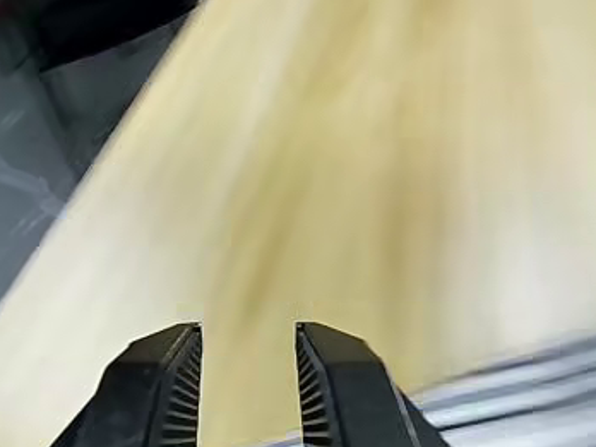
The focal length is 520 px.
**Question:** What's the range from the camera to the spot at pixel (x=91, y=184)? In m, please.
**Answer:** The camera is 0.316 m from the spot at pixel (x=91, y=184).

**Question:** distance from the spot at pixel (x=91, y=184) to the spot at pixel (x=451, y=355)? In m, please.
**Answer:** Approximately 0.232 m.

**Question:** Check whether the distance from the camera to the spot at pixel (x=451, y=355) exceeds 0.11 m. Answer yes or no.
**Answer:** Yes

